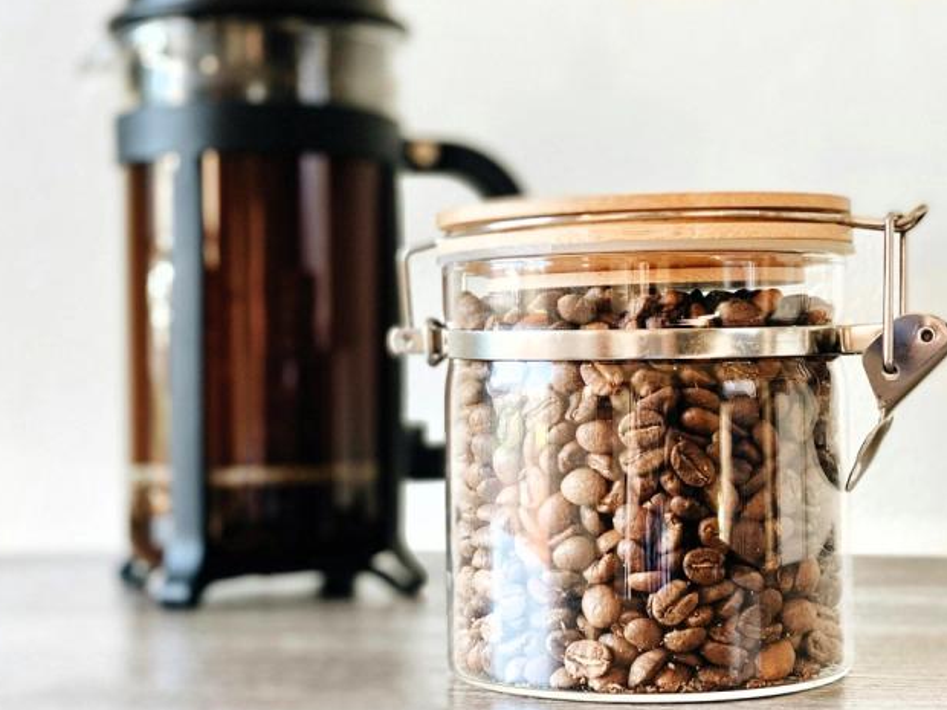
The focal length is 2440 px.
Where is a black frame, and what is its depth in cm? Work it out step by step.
Position in the image: (187, 322)
Opposite edges: (269, 570), (287, 107)
Apparent span = sqrt((287 - 269)^2 + (570 - 107)^2) = 463 px
Real span ≈ 15.5 cm
Distance = focal length * real span / apparent span = 2440 * 15.5 / 463 = 81.7 cm
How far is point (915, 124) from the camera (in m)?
0.916
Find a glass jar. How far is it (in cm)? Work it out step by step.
Position in the image: (648, 446)
Opposite edges: (648, 199), (648, 698)
Apparent span = 698 - 199 = 499 px
Real span ≈ 12.9 cm
Distance = focal length * real span / apparent span = 2440 * 12.9 / 499 = 63.1 cm
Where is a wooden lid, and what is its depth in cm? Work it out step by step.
Position in the image: (648, 223)
Opposite edges: (440, 226), (843, 220)
Apparent span = sqrt((843 - 440)^2 + (226 - 220)^2) = 403 px
Real span ≈ 10.4 cm
Distance = focal length * real span / apparent span = 2440 * 10.4 / 403 = 63.0 cm
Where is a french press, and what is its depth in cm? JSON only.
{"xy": [269, 271], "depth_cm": 82.2}
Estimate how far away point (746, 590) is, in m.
0.625
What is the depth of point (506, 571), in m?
0.642
